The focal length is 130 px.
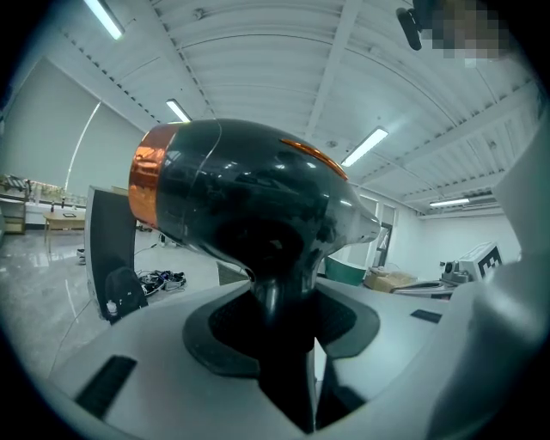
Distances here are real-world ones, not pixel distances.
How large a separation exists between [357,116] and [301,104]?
0.83 metres

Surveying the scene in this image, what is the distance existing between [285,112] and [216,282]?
2.94m

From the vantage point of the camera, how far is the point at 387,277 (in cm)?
228.6

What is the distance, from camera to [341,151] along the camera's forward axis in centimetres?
237.6

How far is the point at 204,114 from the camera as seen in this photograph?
6.038 ft

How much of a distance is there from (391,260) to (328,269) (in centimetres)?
253.2

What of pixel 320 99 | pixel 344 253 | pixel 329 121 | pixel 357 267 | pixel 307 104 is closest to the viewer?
pixel 320 99

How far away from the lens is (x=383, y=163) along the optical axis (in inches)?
87.77

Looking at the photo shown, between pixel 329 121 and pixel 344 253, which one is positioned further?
pixel 344 253

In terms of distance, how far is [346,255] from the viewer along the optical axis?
10.911ft

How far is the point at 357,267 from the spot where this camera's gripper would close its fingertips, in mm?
3477

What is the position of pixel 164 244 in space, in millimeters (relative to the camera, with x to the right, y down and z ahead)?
(-2545, 623, 2384)

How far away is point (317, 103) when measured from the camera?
4.385 ft

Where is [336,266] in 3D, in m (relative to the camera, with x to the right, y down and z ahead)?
(1.364, 1.137, 2.709)

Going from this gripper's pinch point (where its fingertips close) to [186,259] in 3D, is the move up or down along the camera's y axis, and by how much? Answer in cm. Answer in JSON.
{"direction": "down", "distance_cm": 78.4}

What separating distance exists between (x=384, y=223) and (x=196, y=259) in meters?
5.30

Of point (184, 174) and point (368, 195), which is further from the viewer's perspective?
point (368, 195)

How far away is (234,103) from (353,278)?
436.5 centimetres

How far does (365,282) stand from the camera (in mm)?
2852

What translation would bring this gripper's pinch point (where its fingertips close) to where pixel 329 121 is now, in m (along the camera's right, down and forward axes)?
(0.831, -1.572, 1.595)

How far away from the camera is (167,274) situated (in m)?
1.35

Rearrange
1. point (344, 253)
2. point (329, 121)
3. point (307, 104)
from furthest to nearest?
point (344, 253) → point (329, 121) → point (307, 104)

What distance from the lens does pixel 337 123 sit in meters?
1.69

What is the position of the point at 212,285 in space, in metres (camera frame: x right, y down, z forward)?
(-0.952, 1.024, 1.691)

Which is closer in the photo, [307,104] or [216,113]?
[307,104]

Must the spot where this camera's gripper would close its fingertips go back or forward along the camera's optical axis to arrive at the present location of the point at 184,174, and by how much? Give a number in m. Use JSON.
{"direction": "back", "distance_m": 0.048}

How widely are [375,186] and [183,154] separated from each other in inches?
173.85
